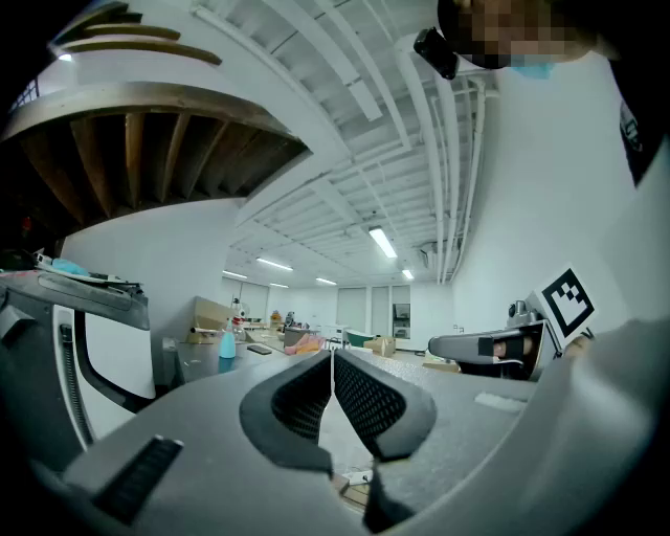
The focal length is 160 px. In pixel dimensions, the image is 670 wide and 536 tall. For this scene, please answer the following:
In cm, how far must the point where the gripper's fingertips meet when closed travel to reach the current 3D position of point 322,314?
620.2

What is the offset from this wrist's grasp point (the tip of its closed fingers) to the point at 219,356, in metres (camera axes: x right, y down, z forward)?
(-0.588, 0.395, 0.520)

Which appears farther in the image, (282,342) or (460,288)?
(282,342)

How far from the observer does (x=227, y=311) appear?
1705mm

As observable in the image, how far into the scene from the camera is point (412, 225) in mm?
2561

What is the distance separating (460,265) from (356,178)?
11.760 ft

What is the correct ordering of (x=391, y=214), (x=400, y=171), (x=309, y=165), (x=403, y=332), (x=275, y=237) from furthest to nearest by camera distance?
(x=403, y=332) > (x=275, y=237) > (x=391, y=214) > (x=400, y=171) > (x=309, y=165)

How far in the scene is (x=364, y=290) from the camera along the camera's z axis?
603.4 cm

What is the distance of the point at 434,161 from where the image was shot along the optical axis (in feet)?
3.298

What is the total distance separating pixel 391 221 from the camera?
2.139 metres

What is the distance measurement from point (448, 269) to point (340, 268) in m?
3.403

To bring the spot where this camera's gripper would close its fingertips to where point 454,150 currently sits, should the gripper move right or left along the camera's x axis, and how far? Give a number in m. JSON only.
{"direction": "right", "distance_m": 0.914}

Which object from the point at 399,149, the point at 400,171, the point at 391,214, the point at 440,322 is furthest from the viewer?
the point at 440,322

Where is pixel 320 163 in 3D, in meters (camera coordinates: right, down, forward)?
(-0.120, -0.971, 1.298)

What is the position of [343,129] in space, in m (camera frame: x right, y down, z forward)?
(0.091, -1.262, 1.146)

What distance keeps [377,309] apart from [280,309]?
4.116 m

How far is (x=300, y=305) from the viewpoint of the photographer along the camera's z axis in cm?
642.7

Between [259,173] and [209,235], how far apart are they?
0.966 metres

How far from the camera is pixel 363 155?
116.7cm

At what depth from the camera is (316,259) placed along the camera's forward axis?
15.327 ft

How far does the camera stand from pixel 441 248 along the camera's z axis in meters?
2.512

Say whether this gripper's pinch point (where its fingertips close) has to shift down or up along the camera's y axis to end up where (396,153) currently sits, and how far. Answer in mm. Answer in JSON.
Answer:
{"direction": "up", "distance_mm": 972}

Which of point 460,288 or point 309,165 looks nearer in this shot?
point 309,165

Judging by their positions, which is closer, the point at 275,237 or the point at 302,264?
the point at 275,237

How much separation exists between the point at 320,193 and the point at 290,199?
701 millimetres

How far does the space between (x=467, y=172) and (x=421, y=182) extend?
0.553 m

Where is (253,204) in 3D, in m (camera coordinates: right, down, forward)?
(-1.083, -0.864, 1.909)
